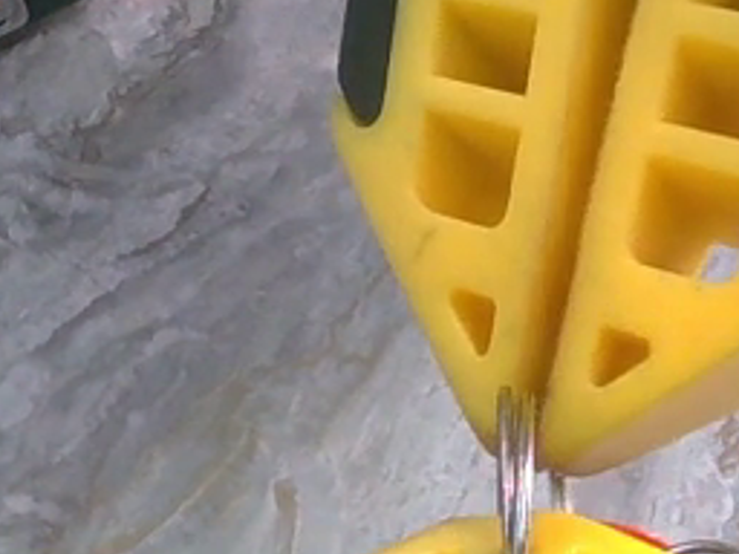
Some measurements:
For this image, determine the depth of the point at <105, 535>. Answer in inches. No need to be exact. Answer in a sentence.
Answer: The point at <105, 535> is at a depth of 12 in.
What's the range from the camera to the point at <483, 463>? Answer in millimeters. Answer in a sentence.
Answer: The camera is separated from the point at <483, 463> by 307 mm.
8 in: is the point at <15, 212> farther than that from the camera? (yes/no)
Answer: yes
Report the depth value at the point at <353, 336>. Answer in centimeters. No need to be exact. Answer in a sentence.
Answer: Looking through the camera, the point at <353, 336> is about 34 cm away.
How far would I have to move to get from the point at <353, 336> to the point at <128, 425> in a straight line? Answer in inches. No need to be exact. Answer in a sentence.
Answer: Measured in 3D, the distance from the point at <353, 336> to the point at <128, 425> is 3 in.
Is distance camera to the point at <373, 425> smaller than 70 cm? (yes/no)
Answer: yes
